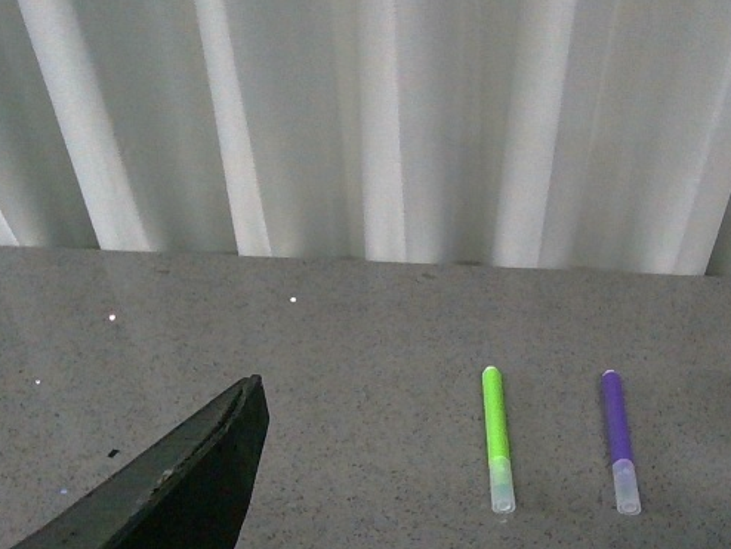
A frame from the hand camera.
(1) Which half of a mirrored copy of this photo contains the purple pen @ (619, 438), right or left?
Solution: Left.
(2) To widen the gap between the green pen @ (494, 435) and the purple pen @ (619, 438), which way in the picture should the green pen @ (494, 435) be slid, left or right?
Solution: Left.
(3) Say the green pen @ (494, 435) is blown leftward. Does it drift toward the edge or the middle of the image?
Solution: The middle.
